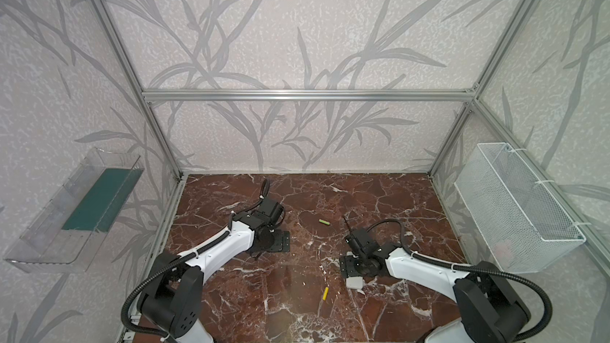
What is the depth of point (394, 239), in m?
1.022
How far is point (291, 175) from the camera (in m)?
1.243
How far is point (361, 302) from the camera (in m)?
0.873
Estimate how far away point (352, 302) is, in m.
0.873
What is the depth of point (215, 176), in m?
1.244
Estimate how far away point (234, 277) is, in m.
0.932
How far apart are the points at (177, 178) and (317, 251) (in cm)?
76.0
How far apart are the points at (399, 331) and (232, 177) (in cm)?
89.2
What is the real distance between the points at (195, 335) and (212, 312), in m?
0.290
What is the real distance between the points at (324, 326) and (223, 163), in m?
0.820
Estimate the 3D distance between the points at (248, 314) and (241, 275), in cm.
13.7
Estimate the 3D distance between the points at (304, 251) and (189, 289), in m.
0.589
